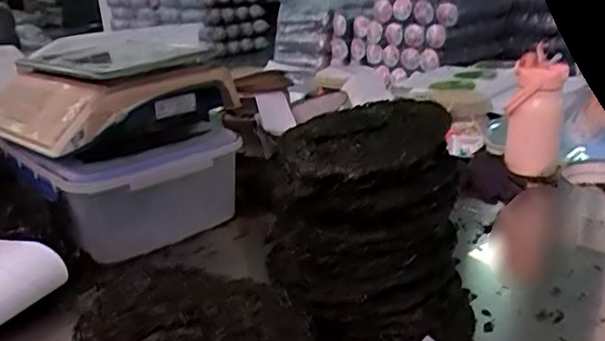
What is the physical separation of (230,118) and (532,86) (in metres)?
0.587

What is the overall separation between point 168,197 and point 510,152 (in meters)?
0.632

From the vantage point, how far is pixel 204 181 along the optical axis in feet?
3.015

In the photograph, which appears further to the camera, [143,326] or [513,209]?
[513,209]

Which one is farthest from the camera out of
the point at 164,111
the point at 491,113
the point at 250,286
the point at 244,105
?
the point at 491,113

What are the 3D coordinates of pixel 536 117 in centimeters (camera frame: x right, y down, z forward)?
(42.7, -9.7, 108.0)

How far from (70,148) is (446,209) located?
1.676 ft

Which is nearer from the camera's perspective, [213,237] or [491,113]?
[213,237]

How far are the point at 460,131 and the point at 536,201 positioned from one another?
11.01 inches

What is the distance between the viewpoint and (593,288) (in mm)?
768

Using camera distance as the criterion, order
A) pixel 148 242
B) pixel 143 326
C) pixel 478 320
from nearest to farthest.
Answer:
pixel 143 326
pixel 478 320
pixel 148 242

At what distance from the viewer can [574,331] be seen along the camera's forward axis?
692 mm

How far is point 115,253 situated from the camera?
100.8 centimetres

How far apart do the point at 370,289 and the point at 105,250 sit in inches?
21.08

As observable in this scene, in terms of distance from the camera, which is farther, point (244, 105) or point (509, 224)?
point (244, 105)

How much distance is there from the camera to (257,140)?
4.041 feet

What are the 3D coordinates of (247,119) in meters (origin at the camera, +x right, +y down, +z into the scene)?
(-0.113, -0.105, 1.216)

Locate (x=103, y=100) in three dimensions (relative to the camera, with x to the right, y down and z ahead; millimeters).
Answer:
(-267, -93, 792)

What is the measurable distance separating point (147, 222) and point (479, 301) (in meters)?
0.518

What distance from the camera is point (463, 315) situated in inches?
26.63

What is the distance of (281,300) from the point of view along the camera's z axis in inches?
23.16

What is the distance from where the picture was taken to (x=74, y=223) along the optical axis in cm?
91.0

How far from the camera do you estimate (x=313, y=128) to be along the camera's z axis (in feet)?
2.331
